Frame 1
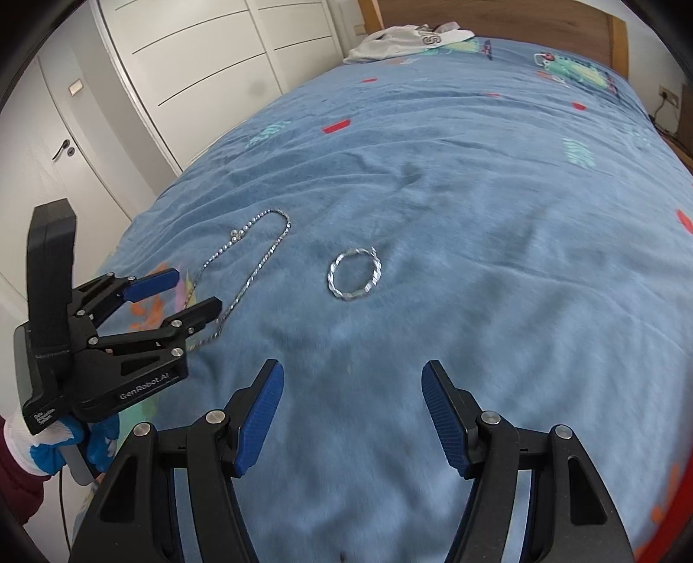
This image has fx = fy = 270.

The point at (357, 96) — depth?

Depth: 17.2 inches.

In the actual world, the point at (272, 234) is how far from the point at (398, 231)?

Approximately 4.5 inches.

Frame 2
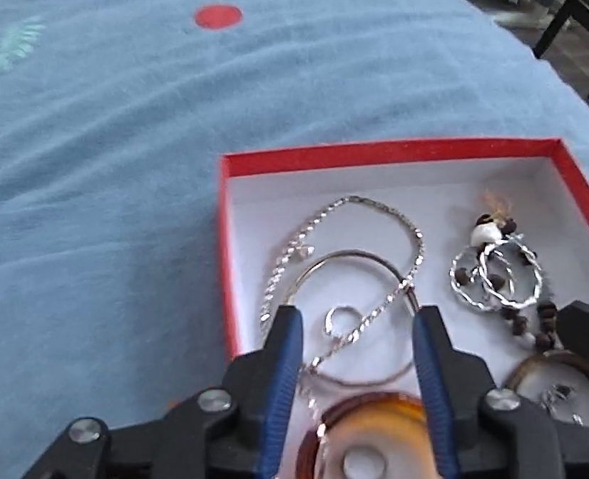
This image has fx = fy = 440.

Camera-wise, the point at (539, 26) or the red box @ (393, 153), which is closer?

It looks like the red box @ (393, 153) is nearer.

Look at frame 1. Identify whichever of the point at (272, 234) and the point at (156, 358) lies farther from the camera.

I think the point at (272, 234).

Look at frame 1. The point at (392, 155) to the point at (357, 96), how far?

Straight line: 12.4 inches.

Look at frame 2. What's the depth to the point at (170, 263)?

Estimated at 8.5 inches.

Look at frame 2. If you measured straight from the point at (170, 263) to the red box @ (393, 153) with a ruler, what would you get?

5.1 inches

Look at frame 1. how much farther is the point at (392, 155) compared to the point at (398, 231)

It's 2.5 inches deeper.

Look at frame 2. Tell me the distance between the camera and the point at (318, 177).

The point at (318, 177) sits about 9.0 inches away.

